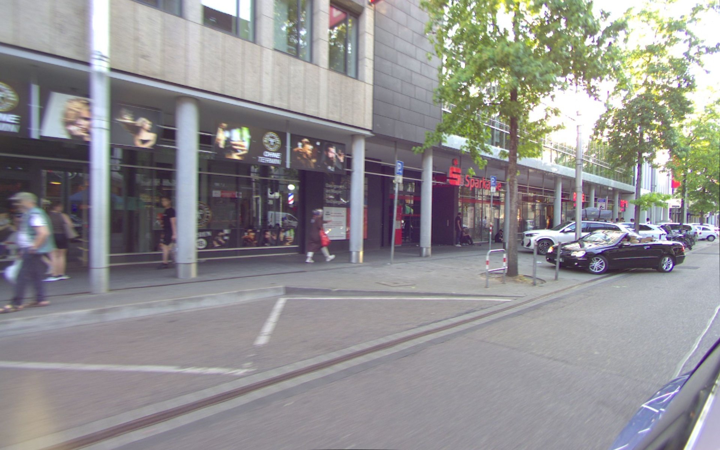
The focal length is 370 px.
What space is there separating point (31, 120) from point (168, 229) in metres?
3.61

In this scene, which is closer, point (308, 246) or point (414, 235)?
point (308, 246)

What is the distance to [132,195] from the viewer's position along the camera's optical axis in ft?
40.7

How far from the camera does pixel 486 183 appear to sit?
1662cm

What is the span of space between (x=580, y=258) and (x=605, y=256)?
26.7 inches

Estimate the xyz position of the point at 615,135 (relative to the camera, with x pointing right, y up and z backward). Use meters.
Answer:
(13.79, 4.32, -19.74)

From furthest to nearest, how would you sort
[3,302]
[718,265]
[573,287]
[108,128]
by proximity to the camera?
[718,265] > [573,287] > [108,128] > [3,302]

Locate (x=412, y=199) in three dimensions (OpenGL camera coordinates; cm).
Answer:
(345, 125, -2246)

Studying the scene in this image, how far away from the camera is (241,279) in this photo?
7.96 m

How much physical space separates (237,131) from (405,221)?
1497 cm

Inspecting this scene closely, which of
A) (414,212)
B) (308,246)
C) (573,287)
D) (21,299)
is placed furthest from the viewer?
(414,212)

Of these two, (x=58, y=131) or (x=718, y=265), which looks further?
(x=718, y=265)

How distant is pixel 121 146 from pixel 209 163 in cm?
752

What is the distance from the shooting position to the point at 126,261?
33.3ft

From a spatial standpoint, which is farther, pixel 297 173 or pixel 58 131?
pixel 297 173

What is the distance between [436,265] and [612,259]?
218 inches

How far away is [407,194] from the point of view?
773 inches

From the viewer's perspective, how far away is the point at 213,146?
8.53m

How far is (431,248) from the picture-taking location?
1671cm

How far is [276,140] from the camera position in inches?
377

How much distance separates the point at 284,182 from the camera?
14.6 metres

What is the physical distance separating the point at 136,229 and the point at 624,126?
22.6 m

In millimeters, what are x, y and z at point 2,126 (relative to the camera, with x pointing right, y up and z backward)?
(-5866, 1501, -6182)
